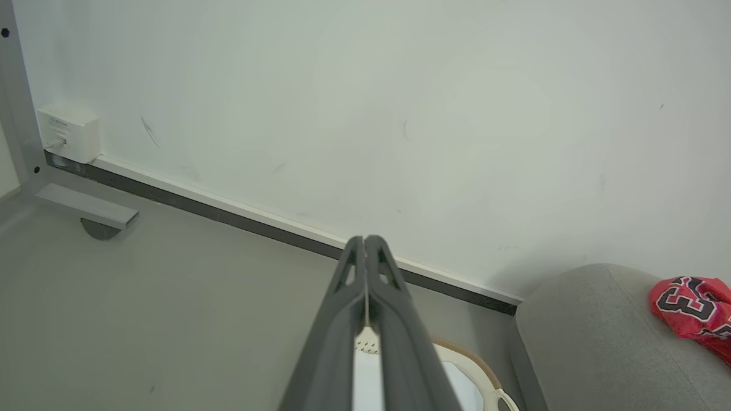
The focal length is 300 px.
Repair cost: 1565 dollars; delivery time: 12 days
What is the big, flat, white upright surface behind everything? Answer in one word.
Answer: Wall
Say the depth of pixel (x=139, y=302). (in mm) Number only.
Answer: 497
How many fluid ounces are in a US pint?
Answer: There are 16 US fluid ounces in a US pint.
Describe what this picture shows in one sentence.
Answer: A dark two-fingered gripper points toward a grey floor beside a white wall, with a rounded white item partly hidden behind it and a rounded grey padded piece with red fabric on the right.
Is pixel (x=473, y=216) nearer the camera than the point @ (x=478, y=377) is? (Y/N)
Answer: N
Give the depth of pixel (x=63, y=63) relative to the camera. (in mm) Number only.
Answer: 521
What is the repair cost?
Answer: The repair cost is 1565 dollars.
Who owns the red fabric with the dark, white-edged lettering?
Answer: I can't tell who owns it from the photo.
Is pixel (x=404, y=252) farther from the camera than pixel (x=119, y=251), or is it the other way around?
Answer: pixel (x=404, y=252)
